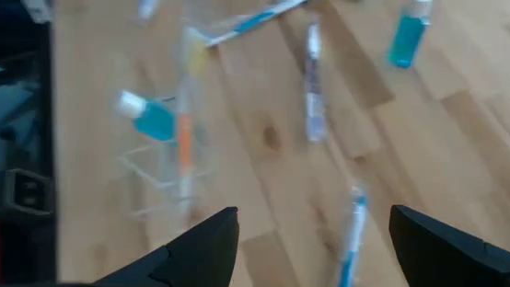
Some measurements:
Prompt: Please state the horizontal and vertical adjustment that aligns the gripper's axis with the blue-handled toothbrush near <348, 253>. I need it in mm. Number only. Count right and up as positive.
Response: (42, -119)

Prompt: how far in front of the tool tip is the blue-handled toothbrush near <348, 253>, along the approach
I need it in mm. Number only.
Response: 135

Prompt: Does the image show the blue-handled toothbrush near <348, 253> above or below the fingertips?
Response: below

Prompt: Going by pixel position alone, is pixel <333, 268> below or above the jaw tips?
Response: below

